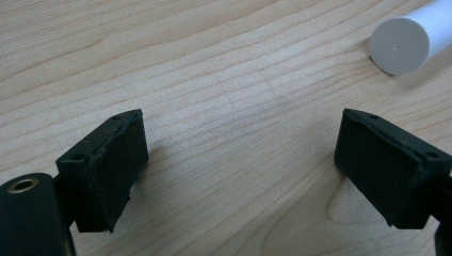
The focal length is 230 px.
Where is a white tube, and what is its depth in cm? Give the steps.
Location: (412, 36)
Edge pixels: (405, 15), (425, 61)
Size in the image = sqrt((425 - 405)**2 + (61 - 15)**2) = 50 px
Actual size ~ 2.2 cm
Distance = focal length * actual size / size in the image = 230 * 2.2 / 50 = 10.1 cm
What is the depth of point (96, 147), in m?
0.06
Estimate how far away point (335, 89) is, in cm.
11.5
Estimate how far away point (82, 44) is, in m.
0.12
